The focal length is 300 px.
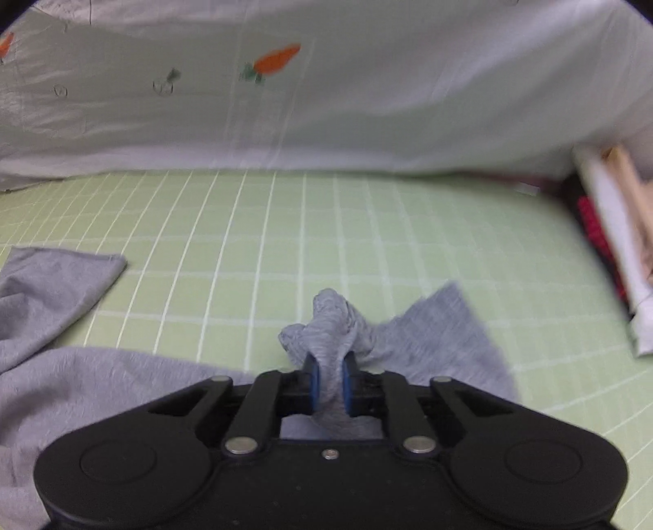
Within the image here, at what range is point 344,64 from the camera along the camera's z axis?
262mm

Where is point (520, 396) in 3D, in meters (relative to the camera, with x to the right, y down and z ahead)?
(0.177, 0.108, 0.230)

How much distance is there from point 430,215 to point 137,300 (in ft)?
1.192

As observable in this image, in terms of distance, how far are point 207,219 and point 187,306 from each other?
12.5 centimetres

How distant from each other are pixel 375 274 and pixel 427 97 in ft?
0.694

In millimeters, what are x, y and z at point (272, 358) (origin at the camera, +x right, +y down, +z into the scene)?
(-49, 62, 238)

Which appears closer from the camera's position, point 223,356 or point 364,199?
point 223,356

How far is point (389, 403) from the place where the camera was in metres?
0.074

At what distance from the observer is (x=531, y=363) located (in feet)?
0.828

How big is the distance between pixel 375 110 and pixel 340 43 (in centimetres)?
9.4

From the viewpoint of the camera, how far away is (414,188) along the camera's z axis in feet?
1.358

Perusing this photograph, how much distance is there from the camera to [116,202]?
348 millimetres

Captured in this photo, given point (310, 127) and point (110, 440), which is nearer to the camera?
point (110, 440)

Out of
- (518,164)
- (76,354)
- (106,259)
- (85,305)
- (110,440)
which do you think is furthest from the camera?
(518,164)

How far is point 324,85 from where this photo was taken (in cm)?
28.6

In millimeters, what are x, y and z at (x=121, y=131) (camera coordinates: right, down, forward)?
(-309, -221, 322)

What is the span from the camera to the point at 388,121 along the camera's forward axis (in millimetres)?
318

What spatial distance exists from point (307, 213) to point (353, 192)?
76mm

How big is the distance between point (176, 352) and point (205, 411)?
196 millimetres

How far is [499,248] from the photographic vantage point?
0.356 m

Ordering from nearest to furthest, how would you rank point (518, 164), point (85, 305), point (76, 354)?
point (76, 354) → point (85, 305) → point (518, 164)

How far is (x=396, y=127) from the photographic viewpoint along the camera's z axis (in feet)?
1.060

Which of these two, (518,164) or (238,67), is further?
(518,164)
